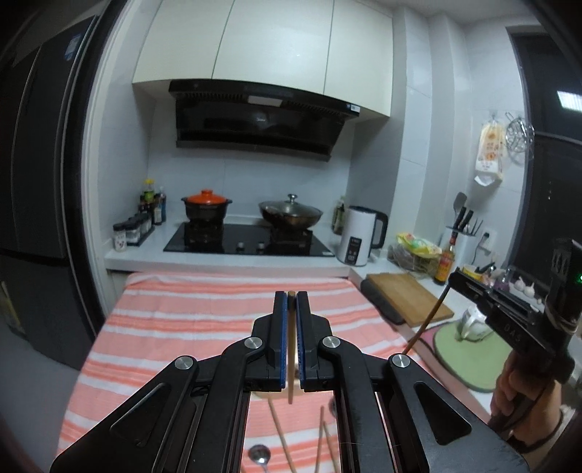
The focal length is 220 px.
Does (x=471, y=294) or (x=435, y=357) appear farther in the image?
(x=435, y=357)

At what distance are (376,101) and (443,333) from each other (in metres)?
1.060

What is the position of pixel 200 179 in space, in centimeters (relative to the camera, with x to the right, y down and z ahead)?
(-51.8, -35.8, 121.0)

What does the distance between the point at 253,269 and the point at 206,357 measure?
16.38 inches

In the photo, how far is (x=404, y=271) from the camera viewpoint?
0.926 metres

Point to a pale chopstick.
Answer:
(290, 360)

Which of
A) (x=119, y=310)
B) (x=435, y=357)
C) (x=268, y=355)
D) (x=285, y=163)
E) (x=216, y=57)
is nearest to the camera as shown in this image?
(x=268, y=355)

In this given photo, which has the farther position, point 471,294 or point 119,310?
point 119,310

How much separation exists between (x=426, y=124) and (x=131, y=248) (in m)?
1.515

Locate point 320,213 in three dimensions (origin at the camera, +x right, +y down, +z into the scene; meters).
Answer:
(0.159, -0.139, 1.112)

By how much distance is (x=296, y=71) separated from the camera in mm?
791

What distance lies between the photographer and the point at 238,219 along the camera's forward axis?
52.43 inches

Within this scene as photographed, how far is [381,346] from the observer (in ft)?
1.796

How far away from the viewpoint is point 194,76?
2.298ft

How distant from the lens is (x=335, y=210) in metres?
1.442

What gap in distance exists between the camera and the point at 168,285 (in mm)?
684

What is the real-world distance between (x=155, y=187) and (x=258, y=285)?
910 millimetres

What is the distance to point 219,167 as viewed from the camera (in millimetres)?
1214
